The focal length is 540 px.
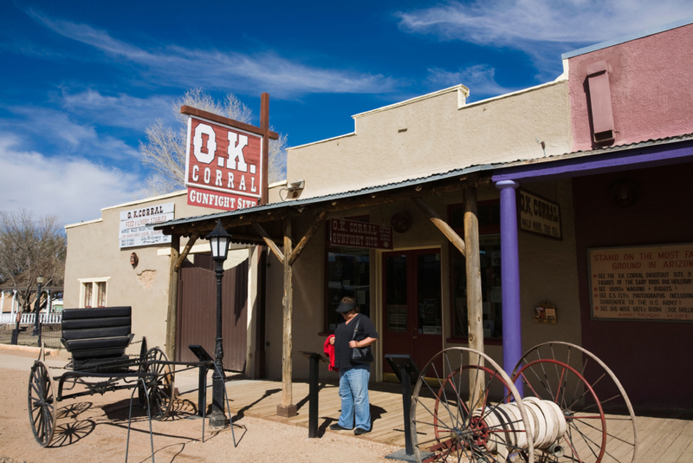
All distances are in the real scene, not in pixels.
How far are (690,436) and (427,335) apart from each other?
4.08 m

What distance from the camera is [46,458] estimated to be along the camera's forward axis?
18.4 ft

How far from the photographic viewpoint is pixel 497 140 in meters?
8.17

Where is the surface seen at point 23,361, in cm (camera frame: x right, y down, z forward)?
(-885, 355, 1477)

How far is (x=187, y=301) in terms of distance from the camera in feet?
40.6

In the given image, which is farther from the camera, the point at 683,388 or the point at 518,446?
the point at 683,388

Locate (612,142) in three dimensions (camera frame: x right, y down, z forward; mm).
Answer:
(3498, -1170, 7094)

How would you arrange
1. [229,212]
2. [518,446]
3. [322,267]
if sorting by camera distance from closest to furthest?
[518,446], [229,212], [322,267]

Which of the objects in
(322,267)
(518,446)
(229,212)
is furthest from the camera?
(322,267)

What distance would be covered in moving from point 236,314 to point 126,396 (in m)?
2.93

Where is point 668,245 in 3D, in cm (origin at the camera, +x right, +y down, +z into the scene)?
(396, 18, 663)

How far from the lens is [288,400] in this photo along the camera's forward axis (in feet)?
23.5

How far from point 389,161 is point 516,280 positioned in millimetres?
4582

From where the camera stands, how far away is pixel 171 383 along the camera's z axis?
7730 millimetres

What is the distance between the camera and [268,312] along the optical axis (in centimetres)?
1098

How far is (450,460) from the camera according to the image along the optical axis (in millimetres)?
5117

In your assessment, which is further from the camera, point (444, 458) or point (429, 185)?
point (429, 185)

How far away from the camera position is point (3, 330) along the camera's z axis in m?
29.8

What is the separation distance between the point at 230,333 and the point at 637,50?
8.87 meters

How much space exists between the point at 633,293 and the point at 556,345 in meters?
1.24

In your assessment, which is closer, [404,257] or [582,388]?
[582,388]

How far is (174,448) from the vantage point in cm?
585

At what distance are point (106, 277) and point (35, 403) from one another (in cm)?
973
